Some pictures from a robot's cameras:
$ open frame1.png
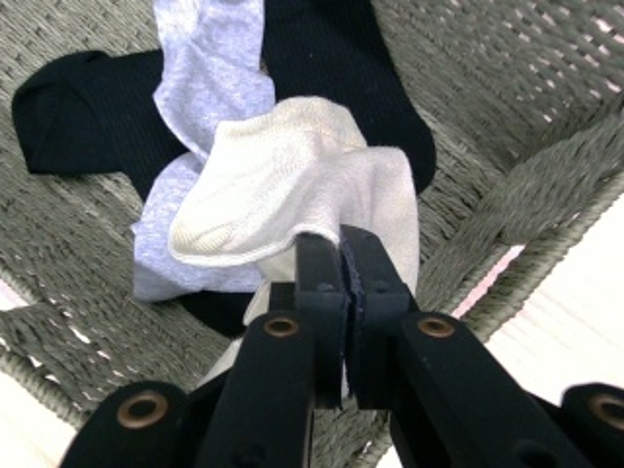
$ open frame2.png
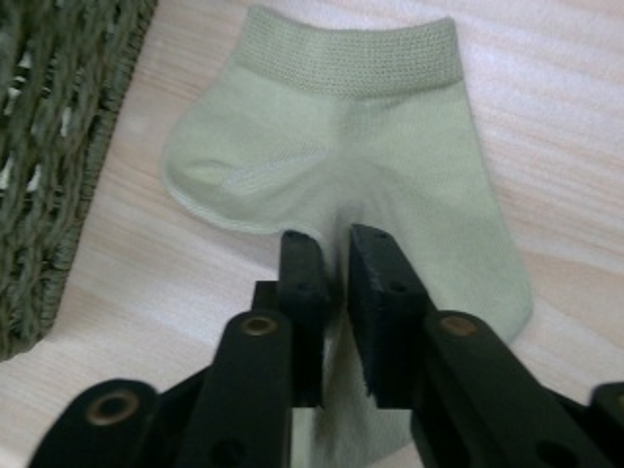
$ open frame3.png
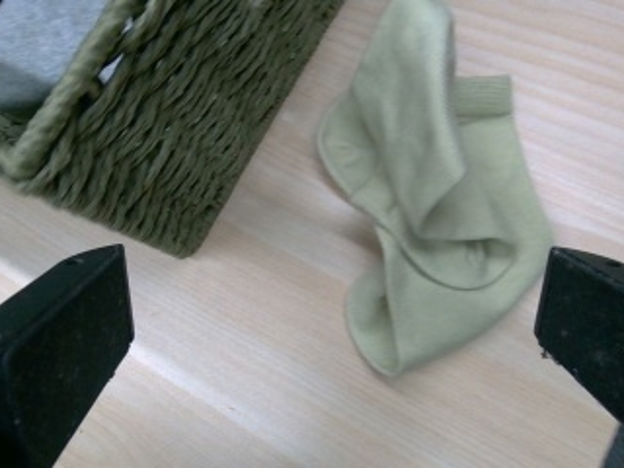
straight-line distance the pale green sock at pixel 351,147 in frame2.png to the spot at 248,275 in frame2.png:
56 mm.
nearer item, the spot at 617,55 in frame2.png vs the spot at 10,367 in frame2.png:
The spot at 617,55 in frame2.png.
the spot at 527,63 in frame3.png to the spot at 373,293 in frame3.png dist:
135 mm.
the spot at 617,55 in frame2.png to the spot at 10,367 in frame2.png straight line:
231 mm.
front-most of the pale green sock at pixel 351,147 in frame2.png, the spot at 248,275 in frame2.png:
The pale green sock at pixel 351,147 in frame2.png.
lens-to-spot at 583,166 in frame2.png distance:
127 mm.
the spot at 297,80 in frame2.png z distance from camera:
134 mm.
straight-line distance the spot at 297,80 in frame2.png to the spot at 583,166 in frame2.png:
90 mm.
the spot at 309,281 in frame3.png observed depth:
203 mm.
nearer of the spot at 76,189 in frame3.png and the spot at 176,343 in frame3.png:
The spot at 76,189 in frame3.png.
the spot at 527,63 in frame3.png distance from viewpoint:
210 mm.
